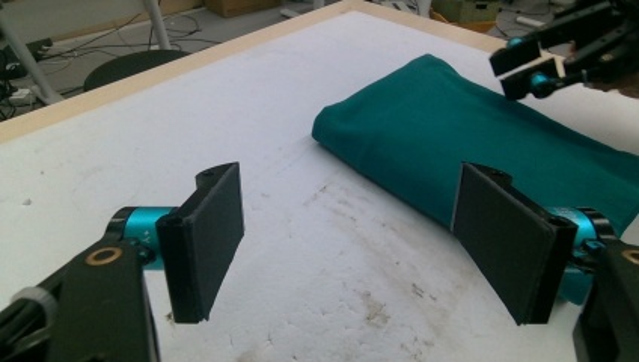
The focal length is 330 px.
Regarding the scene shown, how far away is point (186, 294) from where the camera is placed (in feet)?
0.25

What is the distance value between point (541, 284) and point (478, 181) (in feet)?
0.11

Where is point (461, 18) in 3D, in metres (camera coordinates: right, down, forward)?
(0.814, -0.929, 1.861)

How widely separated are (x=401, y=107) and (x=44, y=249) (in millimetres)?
290

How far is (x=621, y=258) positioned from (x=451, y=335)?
137 mm

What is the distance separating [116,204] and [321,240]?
15.6cm

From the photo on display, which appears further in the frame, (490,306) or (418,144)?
(418,144)

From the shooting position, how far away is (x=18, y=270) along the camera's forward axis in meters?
0.20

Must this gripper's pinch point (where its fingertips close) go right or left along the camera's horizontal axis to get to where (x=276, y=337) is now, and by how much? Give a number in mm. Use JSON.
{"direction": "left", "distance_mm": 33}

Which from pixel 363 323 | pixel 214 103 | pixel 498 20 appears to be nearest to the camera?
pixel 363 323

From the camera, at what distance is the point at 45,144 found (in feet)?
0.95

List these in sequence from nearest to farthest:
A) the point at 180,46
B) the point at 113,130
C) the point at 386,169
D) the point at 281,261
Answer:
the point at 281,261, the point at 386,169, the point at 113,130, the point at 180,46

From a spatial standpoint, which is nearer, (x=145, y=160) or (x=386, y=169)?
(x=386, y=169)

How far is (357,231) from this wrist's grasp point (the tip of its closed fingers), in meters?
0.12

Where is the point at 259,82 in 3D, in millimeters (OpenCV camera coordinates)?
(-69, -114, 376)

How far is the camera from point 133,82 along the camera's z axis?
39.3 cm

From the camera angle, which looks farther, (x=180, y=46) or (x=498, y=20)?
(x=498, y=20)

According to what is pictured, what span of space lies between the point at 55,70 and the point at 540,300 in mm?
2286

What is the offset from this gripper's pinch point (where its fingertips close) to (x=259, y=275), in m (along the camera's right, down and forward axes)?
(-0.047, 0.052, 0.091)

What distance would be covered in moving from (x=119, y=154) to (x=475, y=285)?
0.30m

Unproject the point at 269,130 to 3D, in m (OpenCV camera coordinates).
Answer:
(-0.048, -0.048, 0.312)

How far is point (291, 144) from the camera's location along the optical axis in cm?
29.8

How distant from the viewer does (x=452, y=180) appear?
0.23 metres

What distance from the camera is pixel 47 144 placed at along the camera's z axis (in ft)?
0.95

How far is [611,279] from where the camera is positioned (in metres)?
0.06

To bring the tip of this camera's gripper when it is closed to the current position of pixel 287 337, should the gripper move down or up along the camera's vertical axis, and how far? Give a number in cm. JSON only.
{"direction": "down", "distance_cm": 7.8}

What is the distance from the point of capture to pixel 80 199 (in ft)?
0.80
